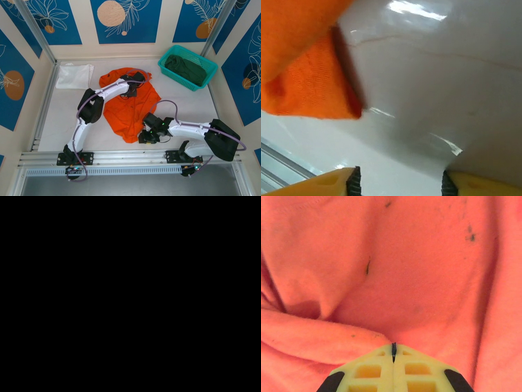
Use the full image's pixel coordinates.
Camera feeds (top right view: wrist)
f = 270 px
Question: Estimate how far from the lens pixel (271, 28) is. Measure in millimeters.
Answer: It's 61 mm away.

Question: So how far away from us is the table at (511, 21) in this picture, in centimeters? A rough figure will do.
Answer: About 5 cm from the camera.

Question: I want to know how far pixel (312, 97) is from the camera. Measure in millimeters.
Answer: It's 98 mm away.

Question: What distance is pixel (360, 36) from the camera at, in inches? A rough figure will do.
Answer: I'd say 3 in.

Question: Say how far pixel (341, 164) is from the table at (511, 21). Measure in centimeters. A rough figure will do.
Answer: Looks like 10 cm.

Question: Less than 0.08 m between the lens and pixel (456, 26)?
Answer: yes

